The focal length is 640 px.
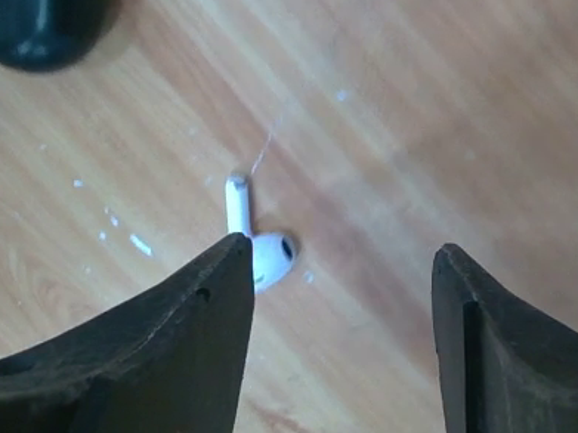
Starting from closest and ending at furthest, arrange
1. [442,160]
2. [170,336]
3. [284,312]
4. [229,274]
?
1. [170,336]
2. [229,274]
3. [442,160]
4. [284,312]

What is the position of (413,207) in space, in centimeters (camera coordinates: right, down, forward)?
(3.3, -0.2, 16.6)

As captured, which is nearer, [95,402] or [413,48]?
[95,402]

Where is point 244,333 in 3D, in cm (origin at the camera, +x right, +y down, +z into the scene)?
(-0.9, 2.5, 14.3)

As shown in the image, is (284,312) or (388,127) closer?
(388,127)

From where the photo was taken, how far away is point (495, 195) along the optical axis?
0.513 ft

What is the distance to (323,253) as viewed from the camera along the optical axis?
18.2cm

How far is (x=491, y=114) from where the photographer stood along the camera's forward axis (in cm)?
14.7

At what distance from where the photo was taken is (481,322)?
3.55 inches

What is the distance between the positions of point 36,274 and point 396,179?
131 mm

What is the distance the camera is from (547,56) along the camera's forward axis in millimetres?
137

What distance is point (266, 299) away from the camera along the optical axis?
0.196 meters

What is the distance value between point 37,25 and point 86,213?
67 millimetres

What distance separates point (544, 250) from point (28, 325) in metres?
0.178

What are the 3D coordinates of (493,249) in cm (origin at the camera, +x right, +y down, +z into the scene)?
(5.4, 0.9, 16.3)

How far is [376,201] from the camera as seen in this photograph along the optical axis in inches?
6.64

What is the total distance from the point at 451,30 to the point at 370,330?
91 millimetres

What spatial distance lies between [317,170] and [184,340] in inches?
3.28

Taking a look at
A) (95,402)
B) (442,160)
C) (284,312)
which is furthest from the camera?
(284,312)

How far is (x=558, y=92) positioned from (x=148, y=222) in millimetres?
124

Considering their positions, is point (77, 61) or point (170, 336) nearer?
point (170, 336)

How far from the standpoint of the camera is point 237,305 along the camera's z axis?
135 mm

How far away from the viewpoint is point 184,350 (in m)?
0.097
